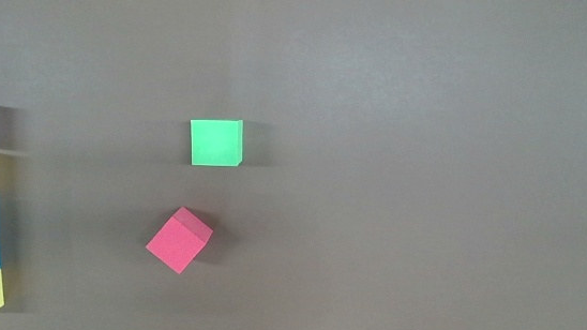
Measured across, the green cube at x=216, y=139 comes to 6.6 cm.
The camera is separated from the green cube at x=216, y=139 by 54.5 cm.
